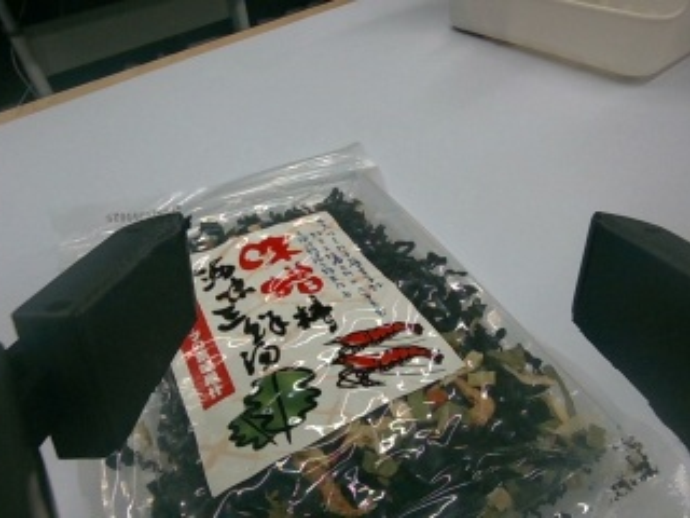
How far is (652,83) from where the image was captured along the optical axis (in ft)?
1.266

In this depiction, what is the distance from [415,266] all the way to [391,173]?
103 millimetres

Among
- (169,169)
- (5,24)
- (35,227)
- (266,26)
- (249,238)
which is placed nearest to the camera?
(249,238)

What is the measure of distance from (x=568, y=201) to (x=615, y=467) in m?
0.169

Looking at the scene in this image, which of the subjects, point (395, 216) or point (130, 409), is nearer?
point (130, 409)

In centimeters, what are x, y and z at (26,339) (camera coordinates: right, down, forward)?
(-4.5, 1.1, 6.7)

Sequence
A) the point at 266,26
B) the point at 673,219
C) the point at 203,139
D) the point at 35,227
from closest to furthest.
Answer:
the point at 673,219
the point at 35,227
the point at 203,139
the point at 266,26

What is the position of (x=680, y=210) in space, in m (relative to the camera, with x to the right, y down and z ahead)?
(0.198, -0.029, 0.270)

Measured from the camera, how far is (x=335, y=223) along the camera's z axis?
0.253 metres

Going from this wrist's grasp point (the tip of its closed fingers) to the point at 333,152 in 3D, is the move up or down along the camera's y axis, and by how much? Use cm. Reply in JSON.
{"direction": "up", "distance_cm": 7.1}

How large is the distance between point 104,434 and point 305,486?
92 millimetres

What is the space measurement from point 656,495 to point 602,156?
0.752 ft

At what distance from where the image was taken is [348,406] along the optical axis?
0.166m

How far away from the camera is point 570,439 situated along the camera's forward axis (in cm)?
16.2

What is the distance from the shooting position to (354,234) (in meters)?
0.248

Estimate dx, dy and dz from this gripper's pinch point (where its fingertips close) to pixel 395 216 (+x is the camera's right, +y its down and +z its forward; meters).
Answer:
(0.022, -0.020, 0.161)

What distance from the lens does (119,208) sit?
30.0cm

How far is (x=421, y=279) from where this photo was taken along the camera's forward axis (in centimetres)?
21.9

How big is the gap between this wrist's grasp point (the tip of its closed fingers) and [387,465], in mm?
85

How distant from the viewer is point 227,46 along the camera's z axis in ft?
1.627

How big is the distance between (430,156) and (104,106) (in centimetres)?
28.6

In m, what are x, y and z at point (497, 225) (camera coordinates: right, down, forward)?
(0.088, -0.019, 0.269)

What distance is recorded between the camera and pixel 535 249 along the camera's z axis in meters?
0.254

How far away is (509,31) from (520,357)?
1.196 ft

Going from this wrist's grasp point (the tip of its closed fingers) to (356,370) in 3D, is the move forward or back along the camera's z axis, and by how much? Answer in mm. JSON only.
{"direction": "forward", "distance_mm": 70}

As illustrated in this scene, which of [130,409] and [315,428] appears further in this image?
[315,428]

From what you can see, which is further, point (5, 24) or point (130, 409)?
point (5, 24)
